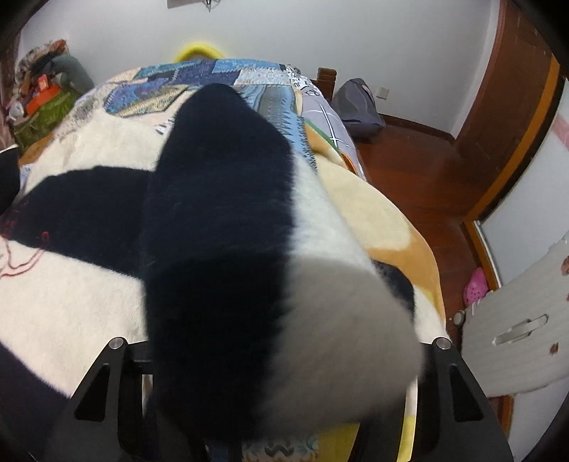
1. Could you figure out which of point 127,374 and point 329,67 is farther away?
I'd go with point 329,67.
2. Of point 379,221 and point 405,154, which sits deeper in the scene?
Point 405,154.
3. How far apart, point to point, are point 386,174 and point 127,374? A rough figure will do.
It comes to 49 in.
